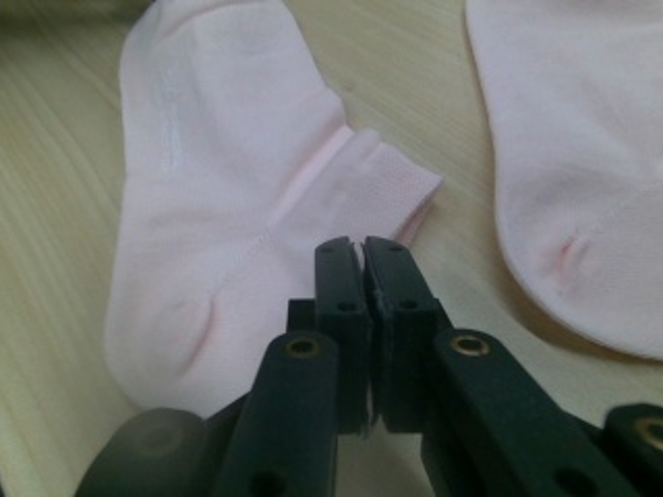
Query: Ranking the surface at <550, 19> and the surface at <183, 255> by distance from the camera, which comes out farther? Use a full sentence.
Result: Of the pair the surface at <550, 19> and the surface at <183, 255>, the one farther out is the surface at <550, 19>.
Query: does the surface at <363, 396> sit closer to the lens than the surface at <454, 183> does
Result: Yes
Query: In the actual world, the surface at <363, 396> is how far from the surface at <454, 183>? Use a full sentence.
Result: The straight-line distance between the surface at <363, 396> and the surface at <454, 183> is 8.2 cm.
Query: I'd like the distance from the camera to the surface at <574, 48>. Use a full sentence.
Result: From the viewpoint of this photo, the surface at <574, 48> is 16.6 cm away.
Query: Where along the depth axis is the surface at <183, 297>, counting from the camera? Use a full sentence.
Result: Seen from the camera, the surface at <183, 297> lies at a depth of 11.1 cm.
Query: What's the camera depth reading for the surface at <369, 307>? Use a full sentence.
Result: From the viewpoint of this photo, the surface at <369, 307> is 8.7 cm away.
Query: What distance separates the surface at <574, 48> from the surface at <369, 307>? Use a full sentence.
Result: The actual distance between the surface at <574, 48> and the surface at <369, 307> is close to 14.1 cm.
